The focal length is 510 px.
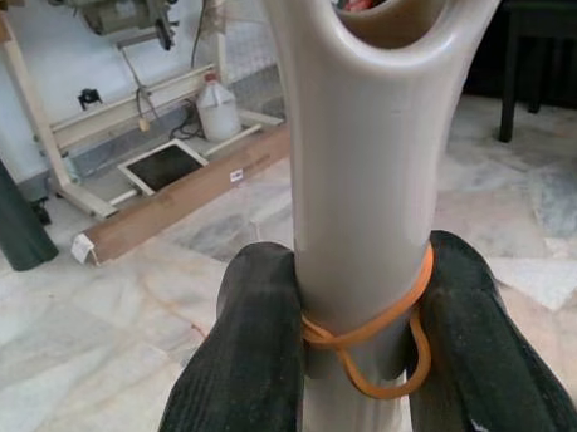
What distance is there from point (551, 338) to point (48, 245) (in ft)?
4.391

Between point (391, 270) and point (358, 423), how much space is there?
0.131 ft

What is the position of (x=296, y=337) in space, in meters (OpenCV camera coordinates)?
(0.001, 0.017, 0.070)

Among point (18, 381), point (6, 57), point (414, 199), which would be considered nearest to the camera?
point (414, 199)

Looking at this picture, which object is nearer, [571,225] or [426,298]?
[426,298]

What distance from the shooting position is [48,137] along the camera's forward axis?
1.647 m

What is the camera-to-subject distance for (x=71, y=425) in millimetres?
1026

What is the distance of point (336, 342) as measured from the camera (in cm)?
7.6

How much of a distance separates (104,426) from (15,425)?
0.196 m

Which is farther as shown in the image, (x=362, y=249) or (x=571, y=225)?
(x=571, y=225)

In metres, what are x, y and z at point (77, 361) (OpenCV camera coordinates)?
(-0.475, 0.329, 1.172)

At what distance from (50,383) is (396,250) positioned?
4.060 ft

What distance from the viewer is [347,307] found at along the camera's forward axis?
7.4cm

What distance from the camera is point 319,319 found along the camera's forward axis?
0.078 meters

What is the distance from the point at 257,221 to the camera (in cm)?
152.6

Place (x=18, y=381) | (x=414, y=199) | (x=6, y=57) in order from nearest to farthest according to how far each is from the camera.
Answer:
1. (x=414, y=199)
2. (x=18, y=381)
3. (x=6, y=57)

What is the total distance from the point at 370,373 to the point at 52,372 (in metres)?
1.243

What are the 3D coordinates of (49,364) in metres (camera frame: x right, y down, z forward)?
(-0.539, 0.338, 1.176)

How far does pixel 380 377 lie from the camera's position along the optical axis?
8.3 centimetres

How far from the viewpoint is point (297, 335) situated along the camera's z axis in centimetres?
7.0

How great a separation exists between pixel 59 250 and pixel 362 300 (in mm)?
1645

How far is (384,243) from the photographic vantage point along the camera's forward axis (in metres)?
0.068

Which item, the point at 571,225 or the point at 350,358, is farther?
the point at 571,225
